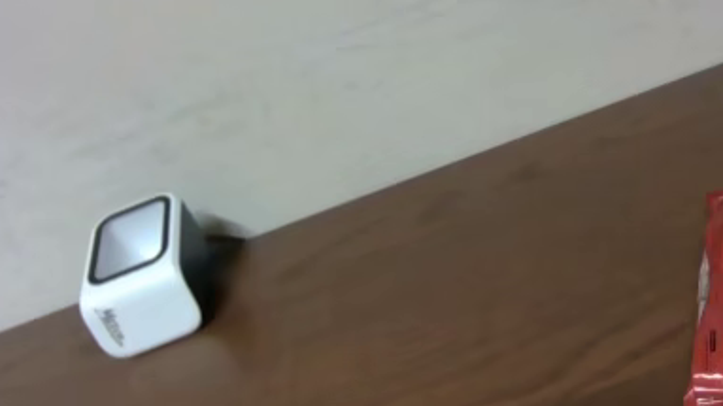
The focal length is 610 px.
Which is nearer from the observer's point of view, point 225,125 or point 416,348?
point 416,348

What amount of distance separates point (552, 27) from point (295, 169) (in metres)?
0.283

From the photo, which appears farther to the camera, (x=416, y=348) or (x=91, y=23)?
(x=91, y=23)

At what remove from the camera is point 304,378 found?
0.415m

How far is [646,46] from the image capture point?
0.570m

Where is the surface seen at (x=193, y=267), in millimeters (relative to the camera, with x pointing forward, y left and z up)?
(558, 143, -57)

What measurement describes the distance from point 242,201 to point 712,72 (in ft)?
1.597

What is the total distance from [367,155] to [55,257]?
33.7 centimetres

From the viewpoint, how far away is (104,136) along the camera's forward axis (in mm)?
615

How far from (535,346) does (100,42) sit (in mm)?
459

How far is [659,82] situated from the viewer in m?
0.583

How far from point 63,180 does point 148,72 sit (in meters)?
0.141

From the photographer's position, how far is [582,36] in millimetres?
568

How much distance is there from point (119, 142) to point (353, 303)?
0.964 feet

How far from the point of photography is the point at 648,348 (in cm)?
31.0

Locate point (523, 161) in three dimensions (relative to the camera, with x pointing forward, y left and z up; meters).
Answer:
(0.563, -0.153, 0.039)

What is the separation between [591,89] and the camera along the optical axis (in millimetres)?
588

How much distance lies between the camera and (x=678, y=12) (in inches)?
21.86

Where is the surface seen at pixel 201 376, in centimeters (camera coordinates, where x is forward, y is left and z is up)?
(46.9, 11.7, -12.9)

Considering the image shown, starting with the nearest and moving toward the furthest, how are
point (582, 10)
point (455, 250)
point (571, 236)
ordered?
1. point (571, 236)
2. point (455, 250)
3. point (582, 10)

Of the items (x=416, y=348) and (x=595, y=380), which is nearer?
(x=595, y=380)

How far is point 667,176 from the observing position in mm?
446

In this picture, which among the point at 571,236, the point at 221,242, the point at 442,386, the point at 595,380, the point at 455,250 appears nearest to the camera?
the point at 595,380
